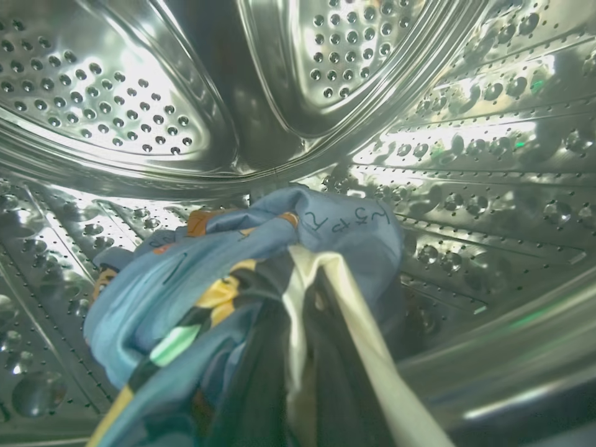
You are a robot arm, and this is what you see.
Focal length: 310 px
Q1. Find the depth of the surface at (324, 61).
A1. Approximately 26.4 cm.

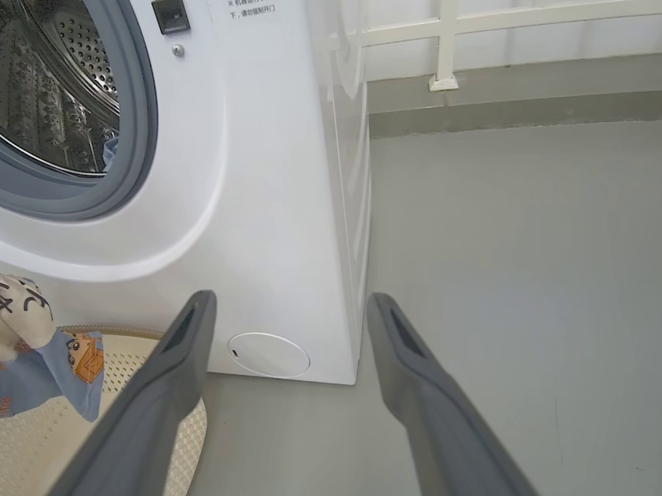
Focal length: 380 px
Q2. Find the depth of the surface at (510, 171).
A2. Approximately 83.2 cm.

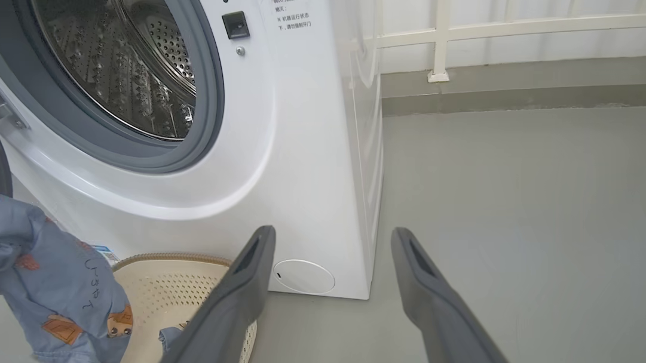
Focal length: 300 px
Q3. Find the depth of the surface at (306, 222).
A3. Approximately 39.8 cm.

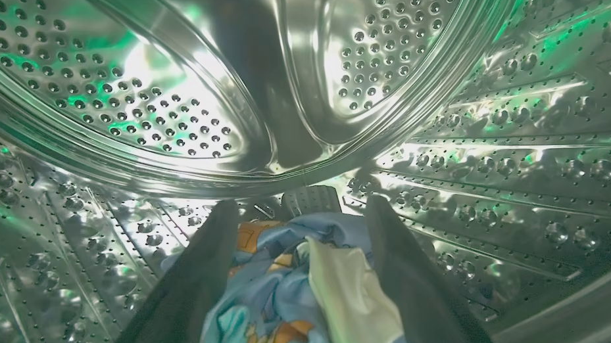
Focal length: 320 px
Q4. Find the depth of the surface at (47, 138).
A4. Approximately 29.5 cm.

